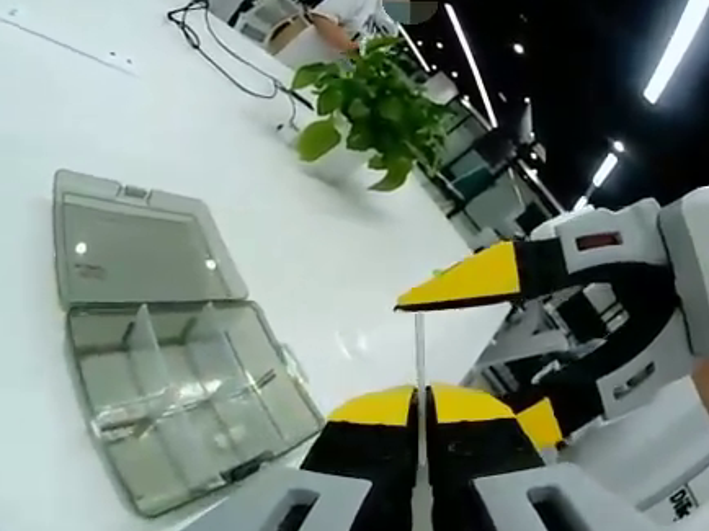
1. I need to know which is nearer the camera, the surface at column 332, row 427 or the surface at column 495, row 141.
Of the surface at column 495, row 141 and the surface at column 332, row 427, the one nearer the lens is the surface at column 332, row 427.
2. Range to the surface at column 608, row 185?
The surface at column 608, row 185 sits 3.97 metres from the camera.
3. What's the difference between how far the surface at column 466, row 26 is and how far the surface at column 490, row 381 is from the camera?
The camera's distance to the surface at column 466, row 26 is greater than its distance to the surface at column 490, row 381 by 1.27 metres.
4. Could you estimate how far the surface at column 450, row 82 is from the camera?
The z-distance from the camera to the surface at column 450, row 82 is 4.89 metres.
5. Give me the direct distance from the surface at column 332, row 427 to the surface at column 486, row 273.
The vector from the surface at column 332, row 427 to the surface at column 486, row 273 has a length of 0.08 metres.
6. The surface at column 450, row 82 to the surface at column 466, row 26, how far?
A string stretched from the surface at column 450, row 82 to the surface at column 466, row 26 would measure 1.01 metres.
